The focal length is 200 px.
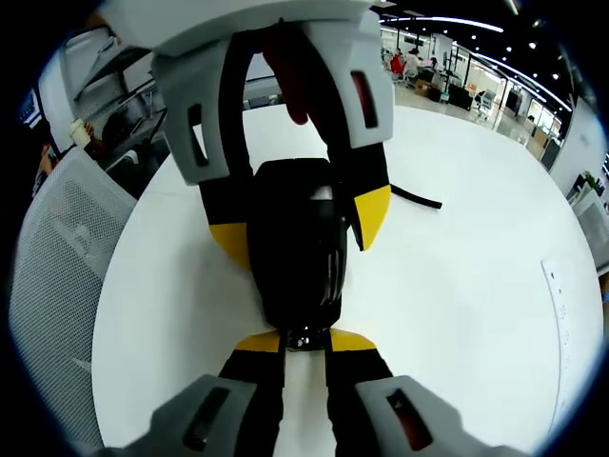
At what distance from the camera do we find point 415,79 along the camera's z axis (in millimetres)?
3042

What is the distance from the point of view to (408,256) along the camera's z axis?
0.511 ft

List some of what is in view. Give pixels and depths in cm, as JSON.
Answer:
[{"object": "black tape measure", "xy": [300, 248], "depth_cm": 8.7}]

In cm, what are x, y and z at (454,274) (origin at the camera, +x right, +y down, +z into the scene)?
(12.9, 3.4, 14.1)

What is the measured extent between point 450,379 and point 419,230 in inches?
5.37

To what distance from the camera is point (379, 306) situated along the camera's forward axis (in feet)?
0.440

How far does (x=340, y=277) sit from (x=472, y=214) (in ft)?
0.668

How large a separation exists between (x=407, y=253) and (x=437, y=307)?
0.054 m

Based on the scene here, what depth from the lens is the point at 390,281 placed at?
0.144m

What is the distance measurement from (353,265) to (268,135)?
0.820 feet

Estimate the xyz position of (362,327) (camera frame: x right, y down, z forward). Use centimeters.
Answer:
(3.8, 6.3, 12.6)

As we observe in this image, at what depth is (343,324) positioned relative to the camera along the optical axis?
129mm

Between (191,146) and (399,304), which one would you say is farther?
(399,304)

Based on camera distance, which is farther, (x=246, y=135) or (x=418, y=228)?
(x=246, y=135)

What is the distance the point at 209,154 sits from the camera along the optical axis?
0.247ft

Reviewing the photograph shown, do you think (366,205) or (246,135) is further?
(246,135)

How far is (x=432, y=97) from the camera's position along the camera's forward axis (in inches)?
112.47

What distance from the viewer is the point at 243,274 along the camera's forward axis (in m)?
0.155
